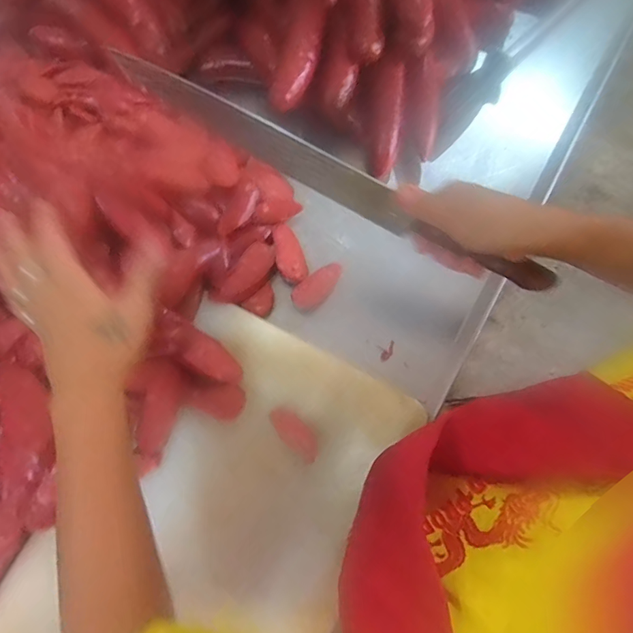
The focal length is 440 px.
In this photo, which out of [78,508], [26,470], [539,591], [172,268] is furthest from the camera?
[172,268]

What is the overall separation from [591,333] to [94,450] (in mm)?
1478

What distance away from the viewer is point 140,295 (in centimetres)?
33.5

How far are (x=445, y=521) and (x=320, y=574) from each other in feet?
0.71

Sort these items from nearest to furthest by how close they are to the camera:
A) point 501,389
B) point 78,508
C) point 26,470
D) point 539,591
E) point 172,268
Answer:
point 539,591, point 78,508, point 26,470, point 172,268, point 501,389

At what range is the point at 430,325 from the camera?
74.5 cm

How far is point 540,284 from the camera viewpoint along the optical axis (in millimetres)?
398

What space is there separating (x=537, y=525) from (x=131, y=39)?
23.66 inches

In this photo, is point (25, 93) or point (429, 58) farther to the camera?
point (429, 58)

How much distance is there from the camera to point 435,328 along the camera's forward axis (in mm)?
744

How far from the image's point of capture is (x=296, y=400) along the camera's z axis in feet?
1.51

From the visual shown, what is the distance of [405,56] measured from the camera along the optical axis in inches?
19.41

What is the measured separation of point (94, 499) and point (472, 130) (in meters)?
0.57

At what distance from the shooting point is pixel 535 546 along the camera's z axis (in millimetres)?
205

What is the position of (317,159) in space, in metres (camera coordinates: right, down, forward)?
(0.001, -0.130, 0.368)

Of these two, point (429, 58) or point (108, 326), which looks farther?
point (429, 58)

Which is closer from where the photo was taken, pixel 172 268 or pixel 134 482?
pixel 134 482

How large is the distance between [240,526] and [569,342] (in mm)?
1351

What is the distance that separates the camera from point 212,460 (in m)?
0.44

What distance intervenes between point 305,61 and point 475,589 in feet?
1.64

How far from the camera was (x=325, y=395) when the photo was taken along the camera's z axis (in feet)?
1.52

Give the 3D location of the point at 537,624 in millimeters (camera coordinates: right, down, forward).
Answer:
(88, 123, 177)

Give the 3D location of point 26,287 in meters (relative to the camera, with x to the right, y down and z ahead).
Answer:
(-0.215, -0.022, 0.324)
